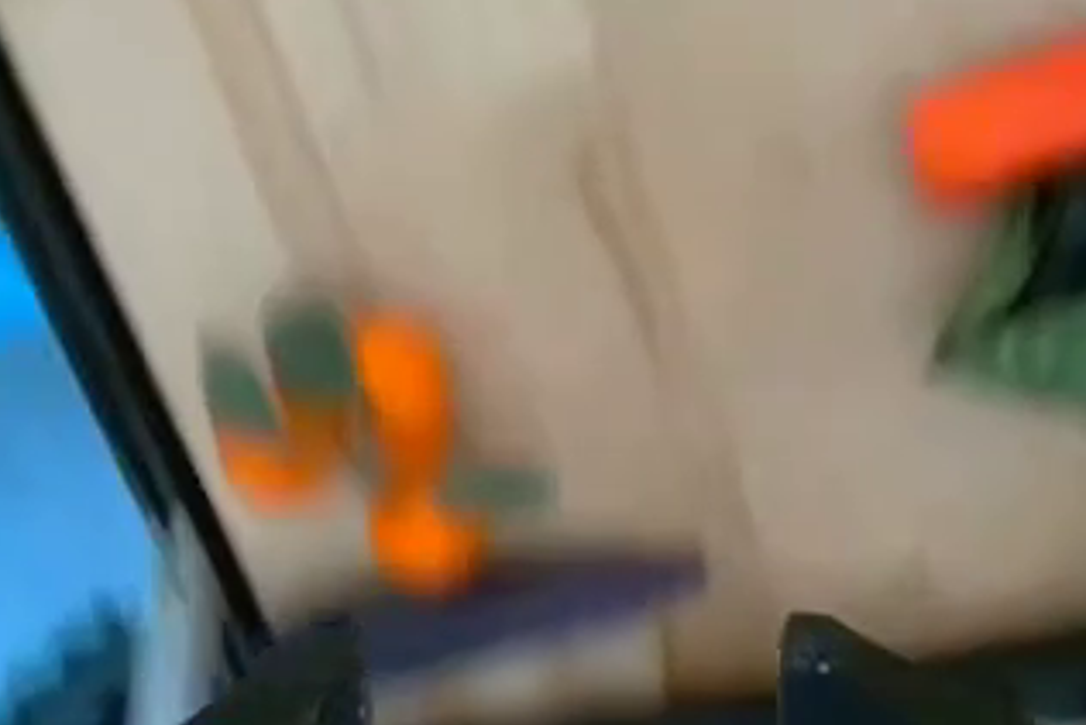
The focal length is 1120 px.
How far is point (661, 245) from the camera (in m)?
0.338
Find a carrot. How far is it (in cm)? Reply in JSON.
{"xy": [1043, 111], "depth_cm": 27.1}
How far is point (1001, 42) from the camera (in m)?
0.292
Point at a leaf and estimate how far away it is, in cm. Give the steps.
Pixel: (304, 331)
Edges: (311, 297), (311, 400)
Apparent span = 400 - 297 = 103 px
True span: about 3.3 cm
Depth = focal length * true span / apparent span = 1120 * 3.3 / 103 = 35.9 cm
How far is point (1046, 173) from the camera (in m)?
0.281
